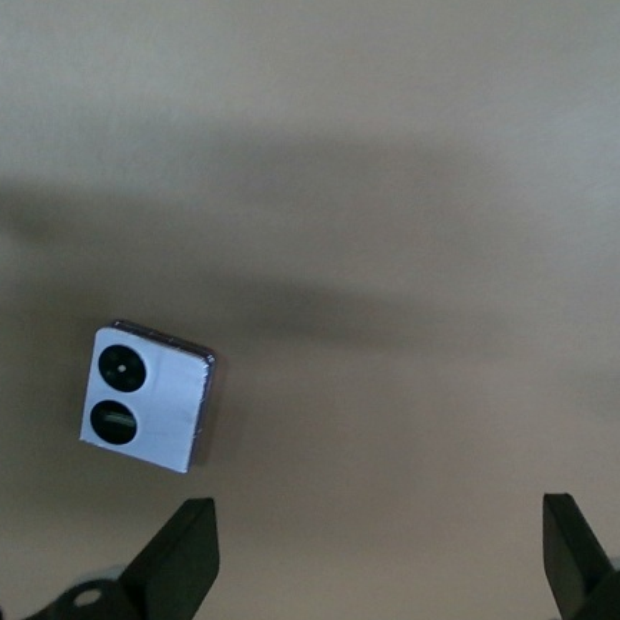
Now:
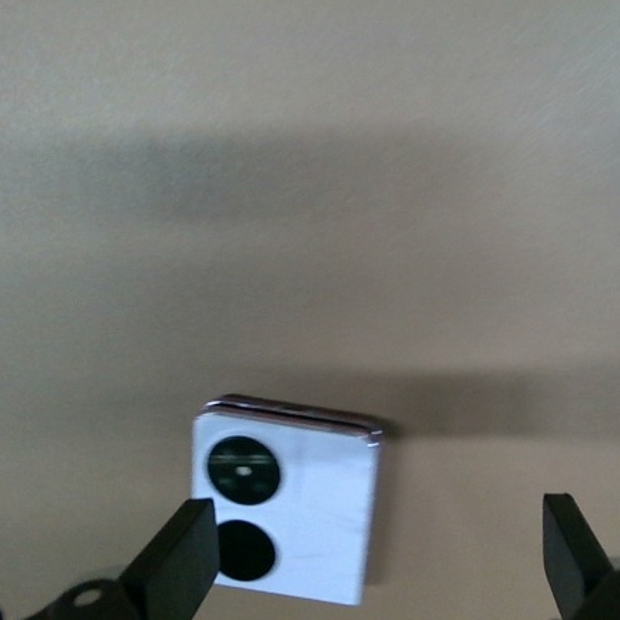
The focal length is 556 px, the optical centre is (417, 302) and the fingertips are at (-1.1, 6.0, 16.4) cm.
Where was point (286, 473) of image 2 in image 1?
[148, 375]
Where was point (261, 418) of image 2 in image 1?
[140, 335]
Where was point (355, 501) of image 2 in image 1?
[191, 401]
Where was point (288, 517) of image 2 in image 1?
[146, 405]
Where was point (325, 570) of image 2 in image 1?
[166, 445]
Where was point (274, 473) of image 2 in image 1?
[141, 373]
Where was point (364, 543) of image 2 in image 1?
[194, 430]
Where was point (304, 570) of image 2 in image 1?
[152, 442]
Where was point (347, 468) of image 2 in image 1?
[188, 379]
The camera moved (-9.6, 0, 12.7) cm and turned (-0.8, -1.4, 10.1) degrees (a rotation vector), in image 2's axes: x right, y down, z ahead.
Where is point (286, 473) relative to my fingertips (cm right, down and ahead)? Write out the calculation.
Same point in image 1: (148, 375)
Lens distortion: small
With the camera's turn undone = (148, 375) rotated by (0.8, 1.4, -10.1) degrees = (181, 411)
Disparity in x = 181 − 286 = -105 px
Pixels from centre = 181 − 417 = -236 px
Depth = (focal length × move right − pixels from centre × move ahead) / disparity = (556 × (-9.6) − (-236) × 12.7) / (-105) = (-5337.6 − (-2997.2)) / (-105) = -2340.4 / (-105) = 22.3 cm
Right of the camera = (x − centre x) × depth / focal length = (286 − 417) × 22.3 / 556 = -5.3 cm
Down from the camera = (y − centre y) × depth / focal length = (473 − 302) × 22.3 / 556 = 6.9 cm
From the fingertips = (right, down, depth) − fingertips = (-5.3, 6.9, 22.3) − (-1.1, 6.0, 16.4) = (-4.2, 0.9, 5.9) cm
Between the fingers? no
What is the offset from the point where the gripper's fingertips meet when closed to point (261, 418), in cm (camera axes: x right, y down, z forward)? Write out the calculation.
Same point in image 1: (140, 335)
Lens distortion: small
With the camera's turn undone = (140, 335) rotated by (0.8, 1.4, -10.1) degrees = (166, 373)
Disparity in x = 166 − 261 = -95 px
Pixels from centre = 166 − 417 = -251 px
Depth = (focal length × move right − pixels from centre × move ahead) / disparity = (556 × (-9.6) − (-251) × 12.7) / (-95) = (-5337.6 − (-3187.7)) / (-95) = -2149.9 / (-95) = 22.6 cm
Right of the camera = (x − centre x) × depth / focal length = (261 − 417) × 22.6 / 556 = -6.3 cm
Down from the camera = (y − centre y) × depth / focal length = (418 − 302) × 22.6 / 556 = 4.7 cm
From the fingertips = (right, down, depth) − fingertips = (-6.3, 4.7, 22.6) − (-1.1, 6.0, 16.4) = (-5.2, -1.3, 6.2) cm
Between the fingers? no
